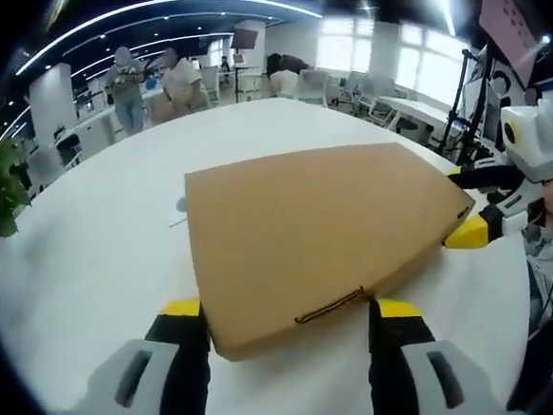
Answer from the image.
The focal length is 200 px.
- Compare the shoe box @ x=318, y=233 with the surface at x=229, y=197: which one is closer to the camera?
- The shoe box @ x=318, y=233 sits closer.
- Judge whether the surface at x=378, y=62 lies more than 180 centimetres away from the camera. Return a boolean.
- true
- The surface at x=285, y=173: more than 8 centimetres from the lens or not? Return a boolean.
- true
- Camera-to-surface at x=417, y=134 range? In cm, please. Round it.
- 193 centimetres or so.
- distance camera the surface at x=408, y=178
In cm, please. Round it.
- The camera is 18 centimetres from the surface at x=408, y=178.
- How far is it from the shoe box @ x=318, y=233 over to the surface at x=147, y=183? In cm, please. Round it.
- Straight line: 35 centimetres.
